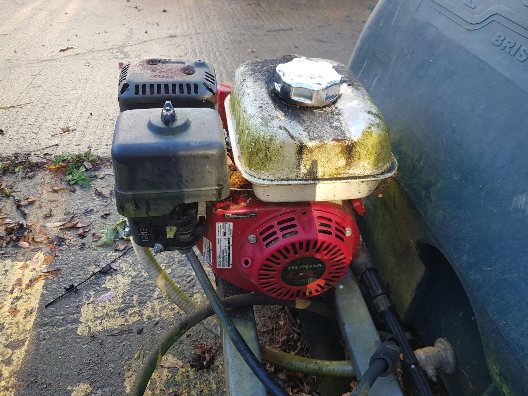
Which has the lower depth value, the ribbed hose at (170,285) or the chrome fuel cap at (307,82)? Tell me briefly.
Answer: The chrome fuel cap, it seems.
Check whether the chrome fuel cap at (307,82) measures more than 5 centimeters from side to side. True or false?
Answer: true
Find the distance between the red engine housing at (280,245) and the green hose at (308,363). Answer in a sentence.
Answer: They're about 18.2 centimeters apart.
